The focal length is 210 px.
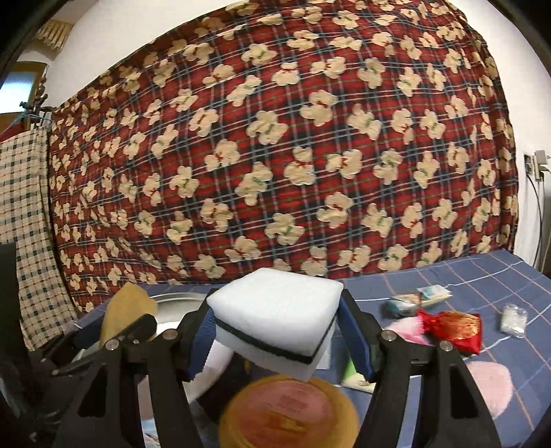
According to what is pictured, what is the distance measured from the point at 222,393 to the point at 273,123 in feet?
1.395

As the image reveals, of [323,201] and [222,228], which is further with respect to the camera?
[222,228]

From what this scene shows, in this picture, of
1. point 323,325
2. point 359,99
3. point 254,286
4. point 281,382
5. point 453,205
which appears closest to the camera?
point 323,325

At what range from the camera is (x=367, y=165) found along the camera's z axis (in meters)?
0.381

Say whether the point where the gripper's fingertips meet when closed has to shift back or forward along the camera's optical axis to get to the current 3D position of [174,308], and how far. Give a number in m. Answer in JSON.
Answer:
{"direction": "forward", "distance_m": 0.214}

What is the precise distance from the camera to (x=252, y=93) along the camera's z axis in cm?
36.0

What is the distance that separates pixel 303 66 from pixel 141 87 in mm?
427

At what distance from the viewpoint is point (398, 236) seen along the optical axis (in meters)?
0.423

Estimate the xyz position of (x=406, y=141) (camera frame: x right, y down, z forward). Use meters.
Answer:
(0.273, -0.204, 0.357)

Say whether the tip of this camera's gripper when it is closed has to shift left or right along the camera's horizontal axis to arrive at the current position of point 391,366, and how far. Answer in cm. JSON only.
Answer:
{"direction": "right", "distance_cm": 3.5}

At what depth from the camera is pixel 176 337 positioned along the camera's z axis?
68 mm

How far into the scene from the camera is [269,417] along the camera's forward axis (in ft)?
0.402

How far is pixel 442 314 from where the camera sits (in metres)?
0.218

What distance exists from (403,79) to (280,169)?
0.368 metres

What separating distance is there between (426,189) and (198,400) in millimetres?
534

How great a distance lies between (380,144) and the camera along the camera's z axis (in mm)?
365

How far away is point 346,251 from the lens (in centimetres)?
44.7

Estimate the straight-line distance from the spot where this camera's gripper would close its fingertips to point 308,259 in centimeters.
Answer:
33.6

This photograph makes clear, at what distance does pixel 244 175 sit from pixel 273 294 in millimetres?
344

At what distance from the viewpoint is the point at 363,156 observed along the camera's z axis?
37.7cm

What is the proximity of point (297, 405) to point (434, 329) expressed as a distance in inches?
8.30

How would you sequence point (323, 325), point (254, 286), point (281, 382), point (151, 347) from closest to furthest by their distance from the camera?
point (151, 347) < point (323, 325) < point (254, 286) < point (281, 382)

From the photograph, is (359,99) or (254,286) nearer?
(254,286)

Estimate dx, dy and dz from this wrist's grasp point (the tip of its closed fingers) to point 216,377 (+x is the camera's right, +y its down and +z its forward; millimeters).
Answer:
(-56, 88, 23)

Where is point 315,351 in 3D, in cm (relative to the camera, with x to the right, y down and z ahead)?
(1.5, 4.6, 7.6)

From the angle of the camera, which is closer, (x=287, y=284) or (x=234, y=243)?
(x=287, y=284)

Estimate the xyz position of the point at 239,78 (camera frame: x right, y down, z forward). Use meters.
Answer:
(-0.085, -0.350, 0.365)
